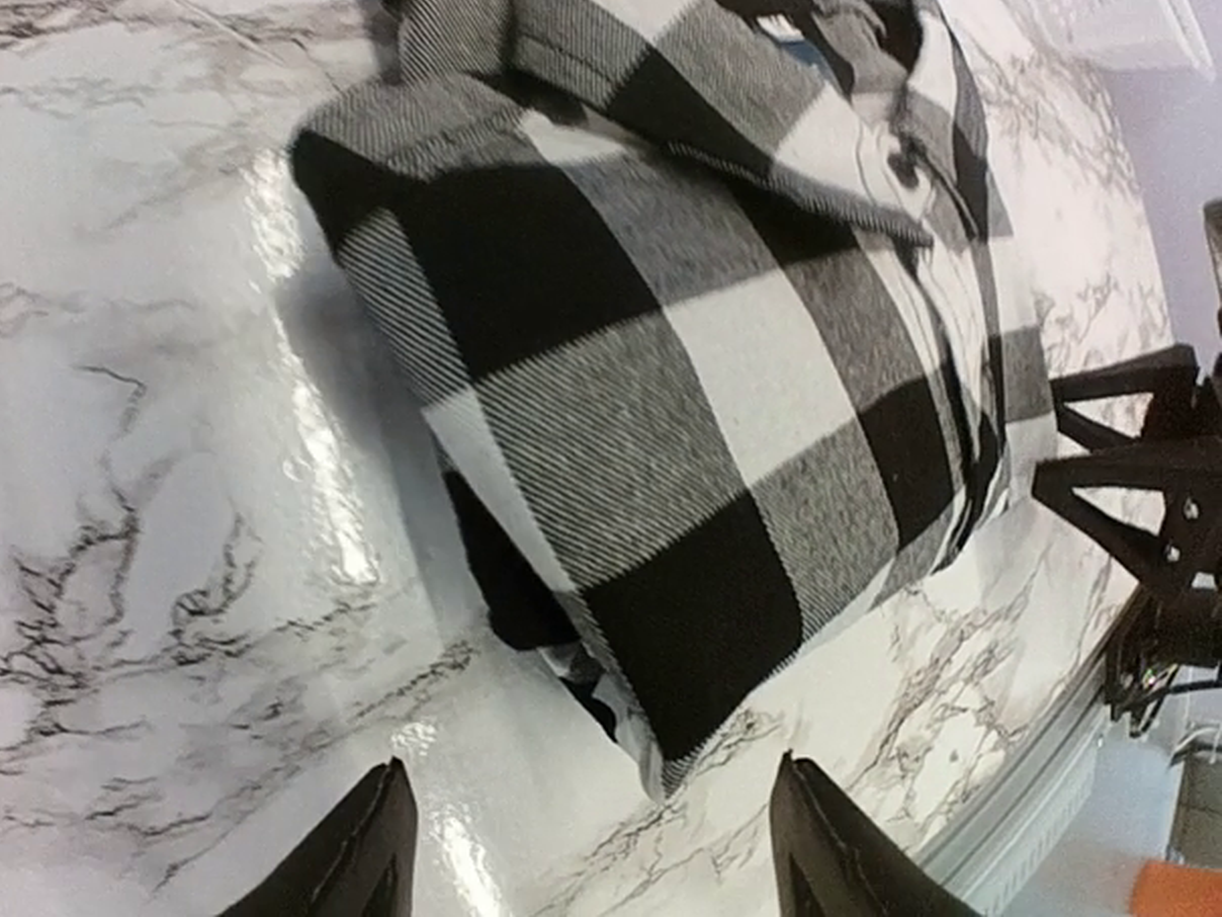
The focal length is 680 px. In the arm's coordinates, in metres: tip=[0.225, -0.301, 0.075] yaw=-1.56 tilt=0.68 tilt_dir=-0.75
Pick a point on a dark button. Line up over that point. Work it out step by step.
Dark button: pixel (901, 162)
Where the gripper would land: (456, 684)
Offset right in the image ≈ 0.107 m
Offset up in the image ≈ 0.131 m
Image right, in the arm's axes = (cos(yaw), sin(yaw)) = (cos(-1.56), sin(-1.56)) = (0.011, -1.000)
Image up, in the arm's axes = (-sin(yaw), cos(yaw)) = (1.000, 0.011)
Move = offset right × image right + offset up × image up = 0.107 × (0.011, -1.000) + 0.131 × (1.000, 0.011) = (0.132, -0.106) m
Target = tip + move = (0.225, -0.301) + (0.132, -0.106) = (0.357, -0.407) m
Length of the move = √(0.132² + (-0.106)²) = 0.169 m
Lined up before the move (within 0.02 m)? 0.169 ≥ 0.02, so no
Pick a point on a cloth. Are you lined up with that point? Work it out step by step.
Cloth: pixel (707, 320)
Where the gripper would land: (456, 684)
Offset right in the image ≈ 0.032 m
Offset up in the image ≈ 0.077 m
Image right, in the arm's axes = (cos(yaw), sin(yaw)) = (cos(-1.56), sin(-1.56)) = (0.011, -1.000)
Image up, in the arm's axes = (-sin(yaw), cos(yaw)) = (1.000, 0.011)
Move = offset right × image right + offset up × image up = 0.032 × (0.011, -1.000) + 0.077 × (1.000, 0.011) = (0.077, -0.031) m
Target = tip + move = (0.225, -0.301) + (0.077, -0.031) = (0.302, -0.332) m
Length of the move = √(0.077² + (-0.031)²) = 0.083 m
Lined up (within 0.02 m)? 0.083 ≥ 0.02, so no
